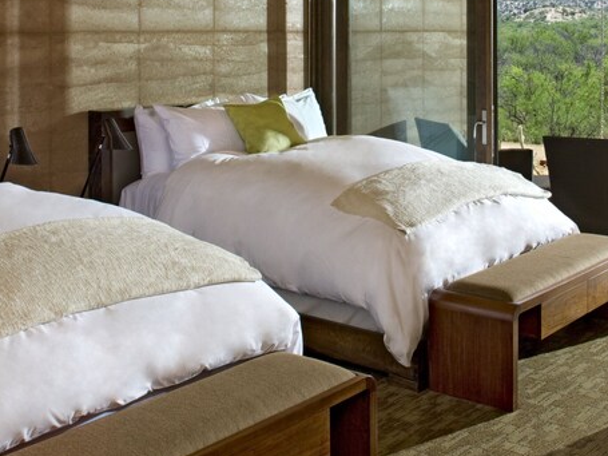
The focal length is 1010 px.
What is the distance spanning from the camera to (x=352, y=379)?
2982mm

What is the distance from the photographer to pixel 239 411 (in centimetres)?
269

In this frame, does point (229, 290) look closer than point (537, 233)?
Yes

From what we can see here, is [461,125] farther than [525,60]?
No

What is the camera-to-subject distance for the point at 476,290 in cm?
387

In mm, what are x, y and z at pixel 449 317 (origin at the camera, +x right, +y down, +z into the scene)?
(564, 346, 3904)

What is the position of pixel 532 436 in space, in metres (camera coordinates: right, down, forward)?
(0.80, 0.73, 3.54)

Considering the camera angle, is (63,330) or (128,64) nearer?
(63,330)

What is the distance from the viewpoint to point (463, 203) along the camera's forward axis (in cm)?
427

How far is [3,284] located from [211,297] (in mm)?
625

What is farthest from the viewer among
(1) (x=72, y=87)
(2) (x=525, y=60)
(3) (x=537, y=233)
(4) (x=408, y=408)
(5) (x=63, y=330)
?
(2) (x=525, y=60)

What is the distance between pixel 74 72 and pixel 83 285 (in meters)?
2.77

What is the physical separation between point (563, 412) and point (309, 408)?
1327 millimetres

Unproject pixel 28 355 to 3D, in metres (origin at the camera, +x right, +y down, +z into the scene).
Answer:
(-0.70, 0.32, 2.66)

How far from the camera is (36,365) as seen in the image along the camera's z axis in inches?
104

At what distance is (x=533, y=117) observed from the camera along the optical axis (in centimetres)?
1146

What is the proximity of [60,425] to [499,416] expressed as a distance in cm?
174

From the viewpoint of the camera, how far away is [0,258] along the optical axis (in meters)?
2.97

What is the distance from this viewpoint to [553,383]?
4.08m

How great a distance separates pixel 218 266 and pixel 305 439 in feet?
2.16

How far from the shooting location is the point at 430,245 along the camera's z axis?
13.2 feet

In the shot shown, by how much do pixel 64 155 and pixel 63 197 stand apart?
1827mm

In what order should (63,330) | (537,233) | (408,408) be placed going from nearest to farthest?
(63,330) < (408,408) < (537,233)
